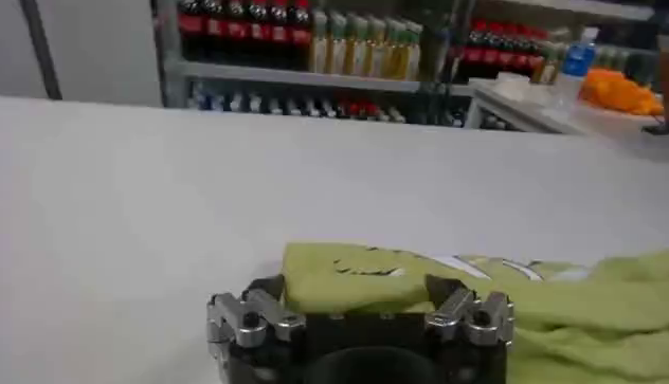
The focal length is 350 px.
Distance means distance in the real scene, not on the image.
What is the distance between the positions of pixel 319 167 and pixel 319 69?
90.7 centimetres

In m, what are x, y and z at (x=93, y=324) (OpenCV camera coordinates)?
(-0.151, 0.083, 0.216)

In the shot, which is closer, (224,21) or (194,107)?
(224,21)

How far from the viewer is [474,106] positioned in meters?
1.251

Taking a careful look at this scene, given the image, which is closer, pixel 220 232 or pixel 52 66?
pixel 220 232

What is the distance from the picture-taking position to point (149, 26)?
155.3cm

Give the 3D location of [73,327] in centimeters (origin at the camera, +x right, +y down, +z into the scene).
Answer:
(-16.1, 8.4, 21.3)

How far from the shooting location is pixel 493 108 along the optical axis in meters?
1.132

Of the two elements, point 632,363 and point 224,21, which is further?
point 224,21

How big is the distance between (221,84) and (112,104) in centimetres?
68.4

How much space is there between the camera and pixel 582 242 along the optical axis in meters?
0.371

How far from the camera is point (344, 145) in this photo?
1.720ft

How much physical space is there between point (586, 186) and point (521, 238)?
0.231 meters

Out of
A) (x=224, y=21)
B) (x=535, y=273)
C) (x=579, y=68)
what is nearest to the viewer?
(x=535, y=273)

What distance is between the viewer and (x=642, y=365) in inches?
8.91

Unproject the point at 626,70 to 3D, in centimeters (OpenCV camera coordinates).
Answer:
(129.4, -53.9, 154.5)

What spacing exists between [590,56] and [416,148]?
2.301 ft

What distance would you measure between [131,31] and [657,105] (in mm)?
1981

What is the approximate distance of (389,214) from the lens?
1.235ft

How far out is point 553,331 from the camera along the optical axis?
245 millimetres

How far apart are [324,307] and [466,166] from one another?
1.216ft

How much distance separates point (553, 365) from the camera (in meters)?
0.224

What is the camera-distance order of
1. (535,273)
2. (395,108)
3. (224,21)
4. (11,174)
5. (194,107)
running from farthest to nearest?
(395,108)
(194,107)
(224,21)
(11,174)
(535,273)
